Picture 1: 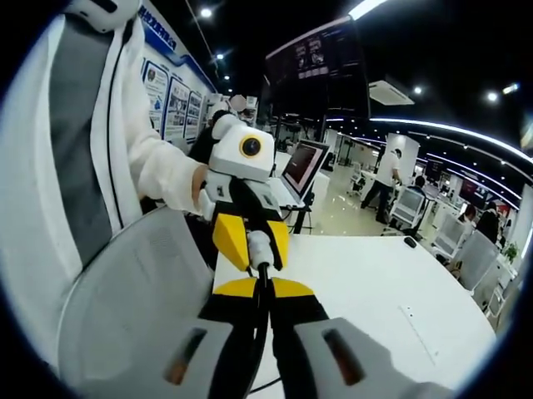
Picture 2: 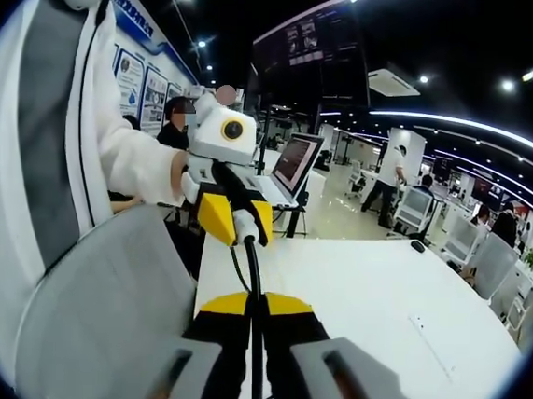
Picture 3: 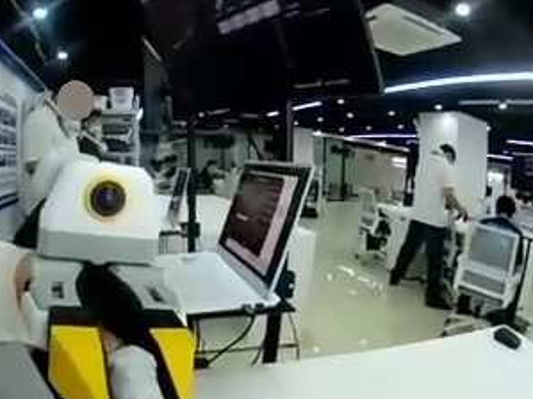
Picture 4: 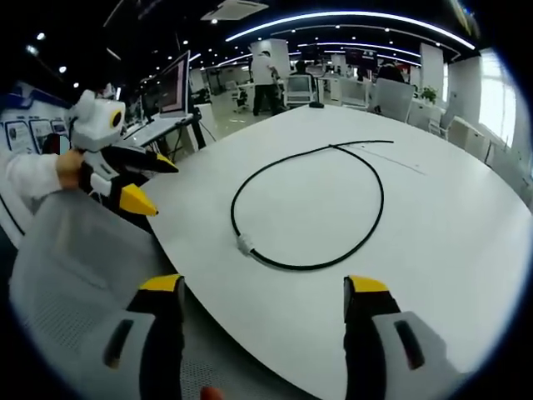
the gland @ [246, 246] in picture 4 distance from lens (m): 0.27
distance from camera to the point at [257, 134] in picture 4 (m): 0.66
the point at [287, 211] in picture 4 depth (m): 0.33
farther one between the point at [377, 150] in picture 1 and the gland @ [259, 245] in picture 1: point at [377, 150] in picture 1
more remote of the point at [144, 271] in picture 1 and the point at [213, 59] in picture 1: point at [213, 59] in picture 1
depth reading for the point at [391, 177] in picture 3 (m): 5.77
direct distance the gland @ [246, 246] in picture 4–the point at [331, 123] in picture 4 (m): 0.68
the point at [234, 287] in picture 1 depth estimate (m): 0.09
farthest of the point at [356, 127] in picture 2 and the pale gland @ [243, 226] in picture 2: point at [356, 127] in picture 2
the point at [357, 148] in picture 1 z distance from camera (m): 5.12
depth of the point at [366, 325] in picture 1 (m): 0.32
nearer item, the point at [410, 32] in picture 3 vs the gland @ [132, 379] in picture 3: gland @ [132, 379] in picture 3
